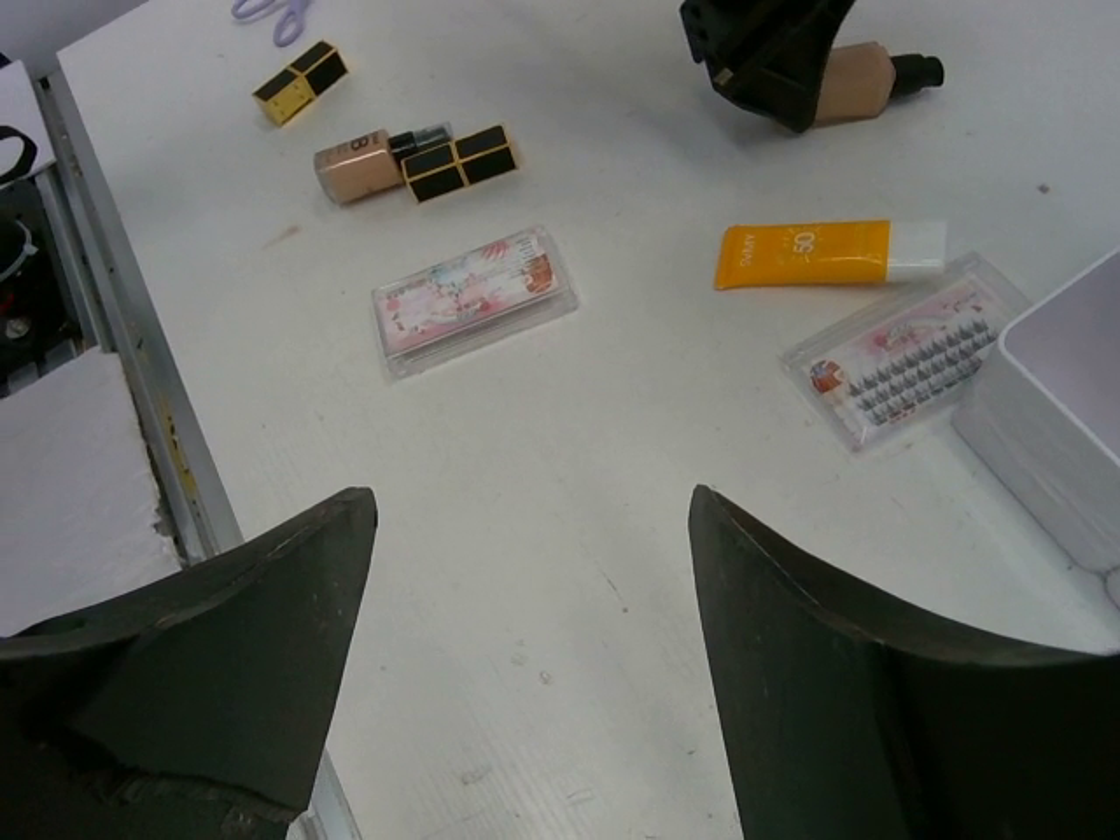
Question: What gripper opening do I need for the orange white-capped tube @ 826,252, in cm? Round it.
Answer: A grasp on the orange white-capped tube @ 826,252 requires a jaw opening of about 3 cm.

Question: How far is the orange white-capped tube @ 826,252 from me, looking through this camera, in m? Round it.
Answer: Measured from the camera, the orange white-capped tube @ 826,252 is 0.36 m away.

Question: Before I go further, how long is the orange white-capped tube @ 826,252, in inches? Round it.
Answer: The real-world length of the orange white-capped tube @ 826,252 comes to approximately 5 in.

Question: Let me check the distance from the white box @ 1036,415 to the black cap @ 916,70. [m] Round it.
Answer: The vector from the white box @ 1036,415 to the black cap @ 916,70 has a length of 0.26 m.

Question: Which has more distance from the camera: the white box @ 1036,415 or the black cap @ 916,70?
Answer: Of the black cap @ 916,70 and the white box @ 1036,415, the camera is farther from the black cap.

